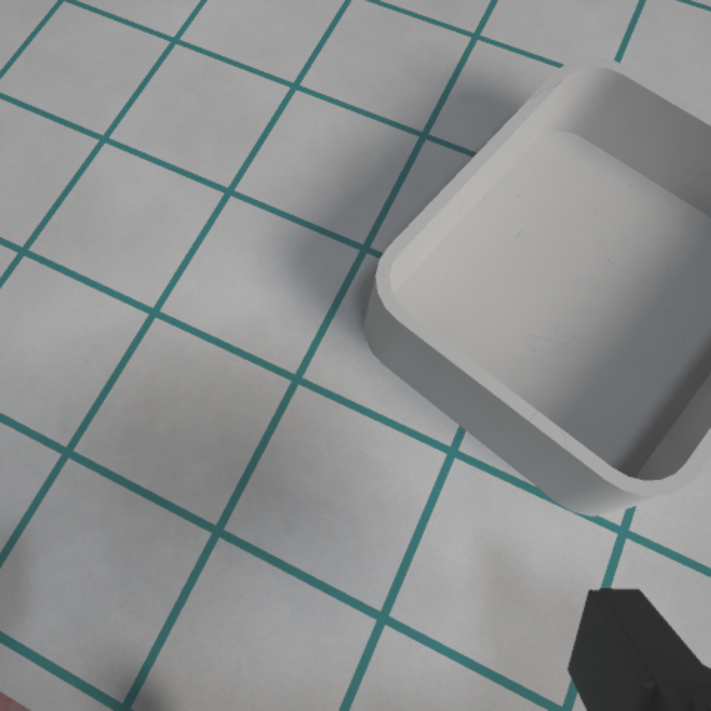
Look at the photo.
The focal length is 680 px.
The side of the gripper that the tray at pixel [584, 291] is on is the right.
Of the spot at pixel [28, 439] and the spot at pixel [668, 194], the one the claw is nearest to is the spot at pixel [28, 439].
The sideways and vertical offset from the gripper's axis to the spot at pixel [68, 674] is 5 centimetres to the left and 5 centimetres down.
